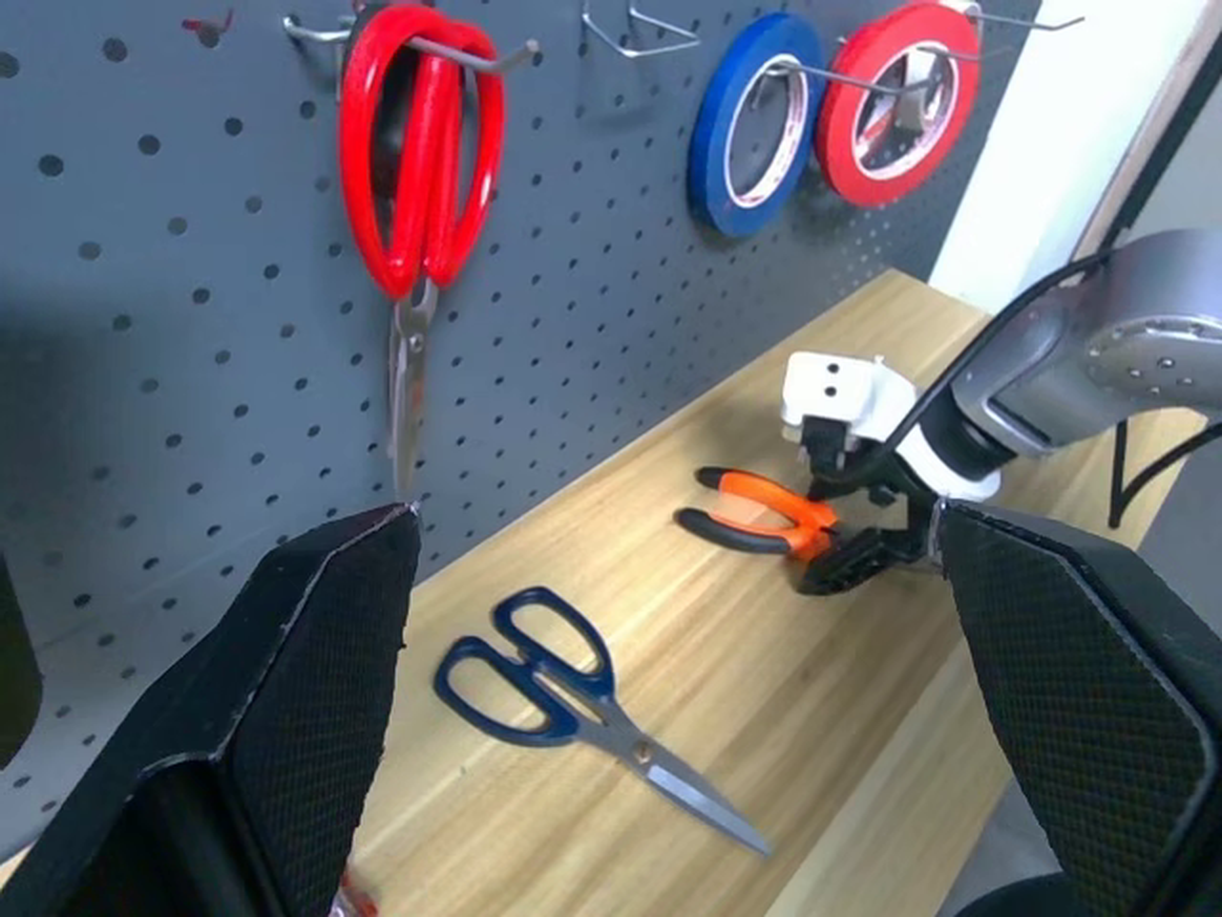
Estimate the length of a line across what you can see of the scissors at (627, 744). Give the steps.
Real size ≈ 15.0 cm
Endpoints: (514, 659), (770, 851)
Size in pixels = √((770 - 514)² + (851 - 659)²) = 320 px
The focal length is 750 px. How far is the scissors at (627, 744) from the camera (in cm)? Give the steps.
Distance = focal length · real size / size in pixels = 750 · 15.0 / 320 = 35.2 cm
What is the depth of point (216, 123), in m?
0.224
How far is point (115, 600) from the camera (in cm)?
29.2
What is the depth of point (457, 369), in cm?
36.3
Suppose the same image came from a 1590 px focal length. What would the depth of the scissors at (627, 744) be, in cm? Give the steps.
Distance = focal length · real size / size in pixels = 1590 · 15.0 / 320 = 74.5 cm
